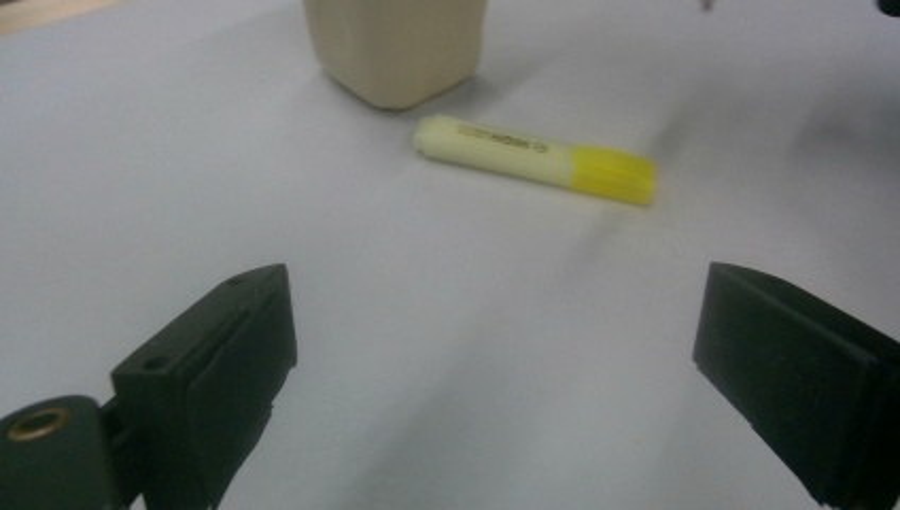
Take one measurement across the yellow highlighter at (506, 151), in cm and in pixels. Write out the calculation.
True span ≈ 12.0 cm
Edges: (415, 132), (653, 182)
Span in pixels = √((653 - 415)² + (182 - 132)²) = 243 px
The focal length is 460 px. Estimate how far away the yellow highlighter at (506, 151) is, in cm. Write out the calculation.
Distance from the camera = focal length · true span / span in pixels = 460 · 12.0 / 243 = 22.7 cm
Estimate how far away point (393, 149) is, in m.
0.244
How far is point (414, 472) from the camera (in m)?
0.149
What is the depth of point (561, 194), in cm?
23.0
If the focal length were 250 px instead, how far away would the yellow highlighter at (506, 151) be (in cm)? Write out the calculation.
Distance from the camera = focal length · true span / span in pixels = 250 · 12.0 / 243 = 12.3 cm
